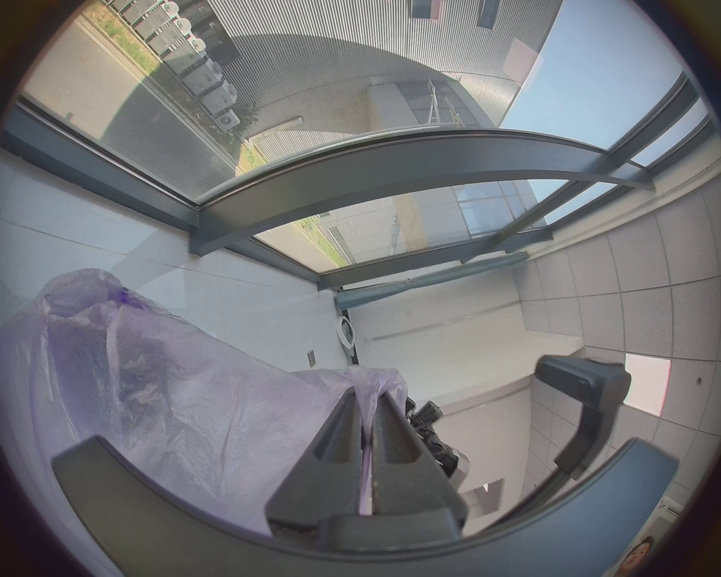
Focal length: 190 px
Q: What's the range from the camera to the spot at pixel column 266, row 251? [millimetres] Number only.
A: 1027
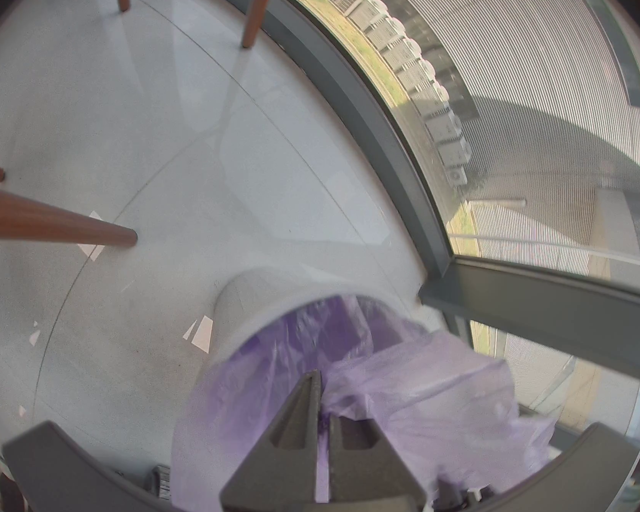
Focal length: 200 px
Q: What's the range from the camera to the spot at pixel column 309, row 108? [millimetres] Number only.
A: 357
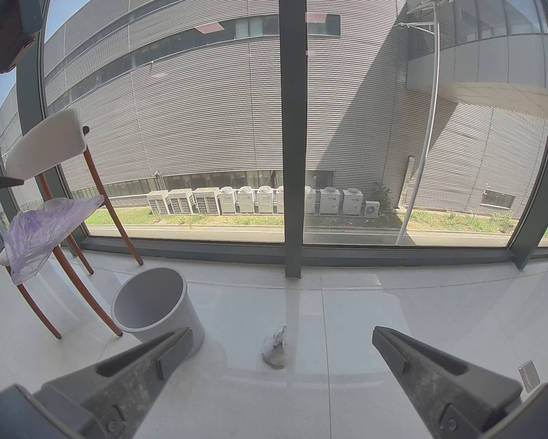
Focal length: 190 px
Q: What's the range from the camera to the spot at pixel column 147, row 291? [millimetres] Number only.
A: 527
